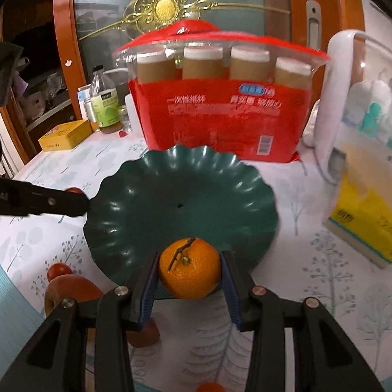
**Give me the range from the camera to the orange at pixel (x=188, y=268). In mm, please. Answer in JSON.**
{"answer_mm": 96}

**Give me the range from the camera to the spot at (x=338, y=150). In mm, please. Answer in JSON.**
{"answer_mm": 226}

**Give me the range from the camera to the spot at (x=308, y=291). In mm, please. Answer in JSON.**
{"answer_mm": 153}

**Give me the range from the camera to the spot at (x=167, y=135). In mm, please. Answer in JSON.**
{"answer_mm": 297}

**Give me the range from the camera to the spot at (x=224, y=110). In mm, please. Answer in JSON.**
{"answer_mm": 248}

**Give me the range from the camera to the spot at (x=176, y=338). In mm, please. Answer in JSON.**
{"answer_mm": 132}

